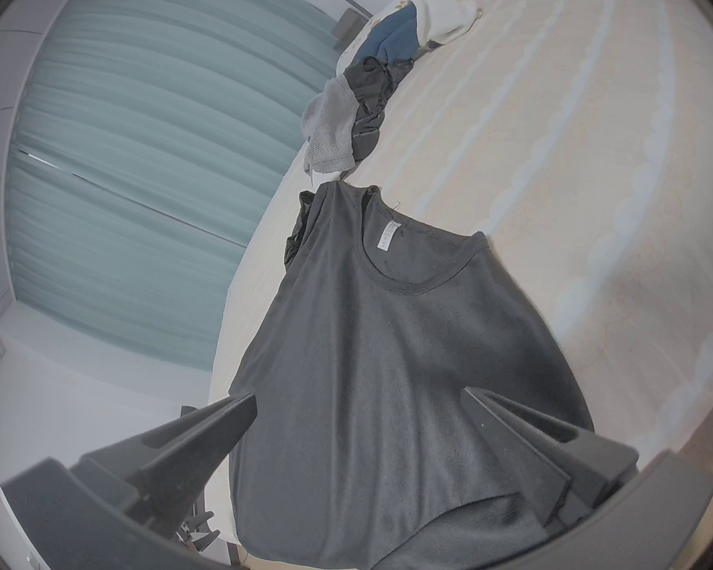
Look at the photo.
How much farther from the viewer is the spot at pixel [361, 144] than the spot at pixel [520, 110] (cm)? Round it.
19
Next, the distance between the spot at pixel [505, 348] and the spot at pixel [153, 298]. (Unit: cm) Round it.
233
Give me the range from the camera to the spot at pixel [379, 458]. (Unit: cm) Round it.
14
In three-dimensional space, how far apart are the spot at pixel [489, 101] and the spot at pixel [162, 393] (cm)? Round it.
281
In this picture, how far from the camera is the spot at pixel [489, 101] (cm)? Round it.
16
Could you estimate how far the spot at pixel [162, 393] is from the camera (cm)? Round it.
161
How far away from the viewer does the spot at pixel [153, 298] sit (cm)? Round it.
152
